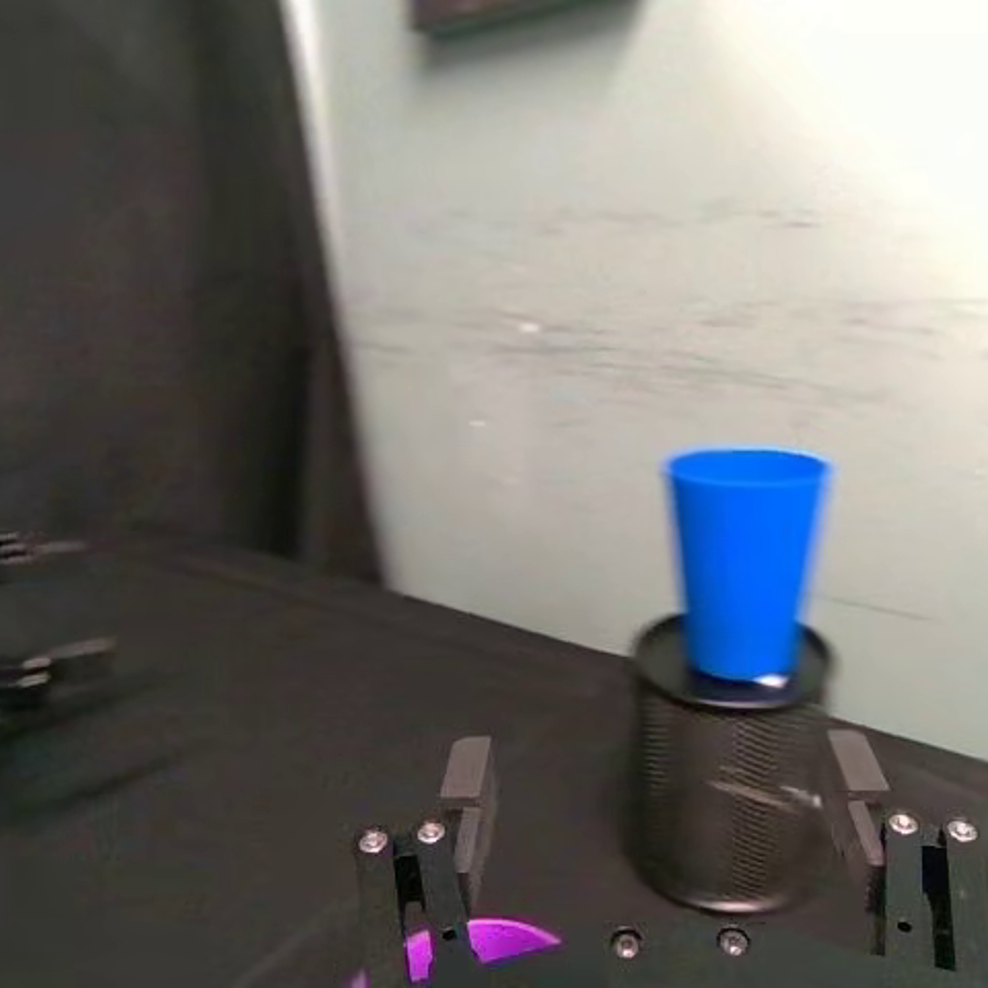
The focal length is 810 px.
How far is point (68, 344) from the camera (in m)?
0.754
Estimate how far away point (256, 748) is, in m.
0.442
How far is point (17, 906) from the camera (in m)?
0.335
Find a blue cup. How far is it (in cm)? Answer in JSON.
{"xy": [746, 503], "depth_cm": 28.9}
